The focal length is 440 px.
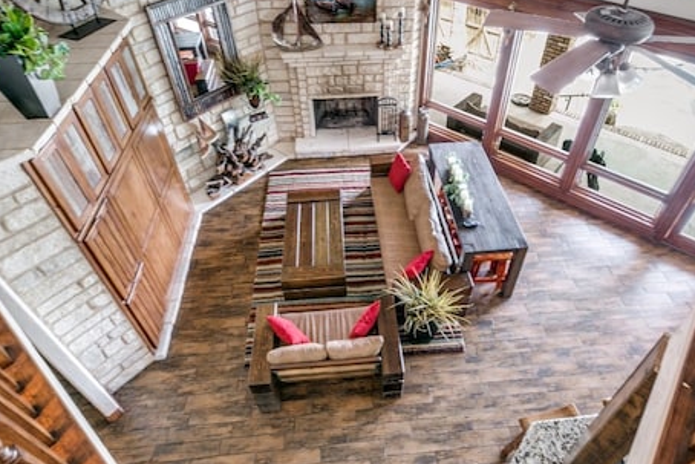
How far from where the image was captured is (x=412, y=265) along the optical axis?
398cm

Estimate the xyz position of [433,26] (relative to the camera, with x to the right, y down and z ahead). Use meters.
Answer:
(1.14, -2.68, 5.58)

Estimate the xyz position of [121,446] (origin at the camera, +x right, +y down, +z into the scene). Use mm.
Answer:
(-1761, 1677, 3756)

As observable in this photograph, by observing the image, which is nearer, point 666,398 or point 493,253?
point 666,398

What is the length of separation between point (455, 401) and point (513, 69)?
379cm

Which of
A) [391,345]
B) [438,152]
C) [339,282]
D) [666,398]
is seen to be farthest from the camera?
[438,152]

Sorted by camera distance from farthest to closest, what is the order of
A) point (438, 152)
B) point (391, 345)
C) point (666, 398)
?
point (438, 152), point (391, 345), point (666, 398)

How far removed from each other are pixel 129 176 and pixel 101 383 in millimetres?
1733

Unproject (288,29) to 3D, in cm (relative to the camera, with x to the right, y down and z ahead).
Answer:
(-72, -253, 548)

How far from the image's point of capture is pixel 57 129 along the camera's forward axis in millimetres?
2919

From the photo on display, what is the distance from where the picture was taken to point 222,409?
154 inches

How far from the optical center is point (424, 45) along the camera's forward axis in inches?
229

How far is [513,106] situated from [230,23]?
14.5 feet

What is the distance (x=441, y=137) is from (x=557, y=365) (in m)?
3.62

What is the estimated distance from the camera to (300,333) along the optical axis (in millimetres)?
3617

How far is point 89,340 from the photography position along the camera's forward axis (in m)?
3.65

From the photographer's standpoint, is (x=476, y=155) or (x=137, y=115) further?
(x=476, y=155)

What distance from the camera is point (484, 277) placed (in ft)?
14.3

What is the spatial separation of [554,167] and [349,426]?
435 centimetres

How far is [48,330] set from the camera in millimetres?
3252

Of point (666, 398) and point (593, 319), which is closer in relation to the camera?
point (666, 398)

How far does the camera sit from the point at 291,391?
13.0 ft

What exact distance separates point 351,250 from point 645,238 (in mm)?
3422
